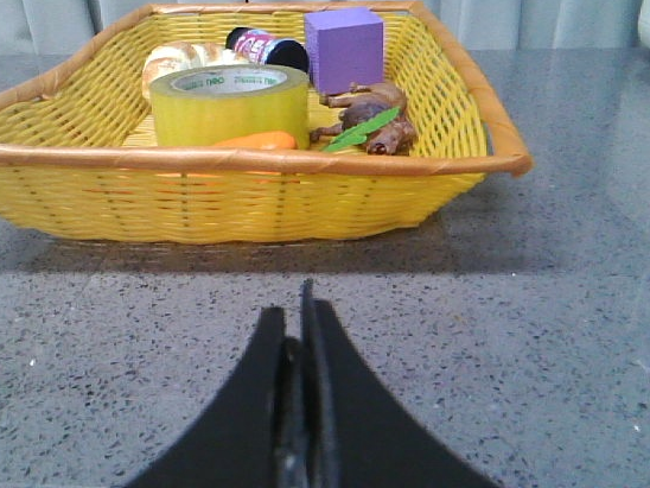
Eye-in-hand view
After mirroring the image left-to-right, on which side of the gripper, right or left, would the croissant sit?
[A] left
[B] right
[B]
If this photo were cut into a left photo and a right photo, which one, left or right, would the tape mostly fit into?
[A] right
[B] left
[B]
